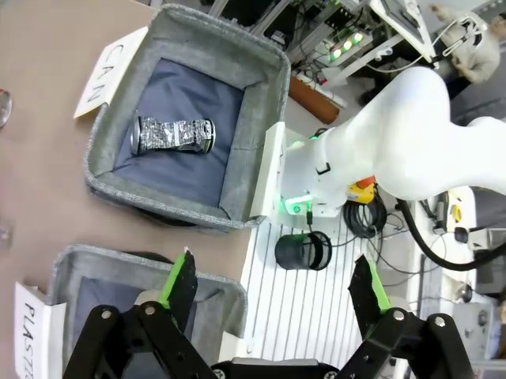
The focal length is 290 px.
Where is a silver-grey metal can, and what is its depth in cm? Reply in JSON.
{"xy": [194, 136], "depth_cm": 43.4}
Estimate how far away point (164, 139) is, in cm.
41.3
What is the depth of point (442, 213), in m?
0.603
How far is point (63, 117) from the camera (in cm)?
38.1
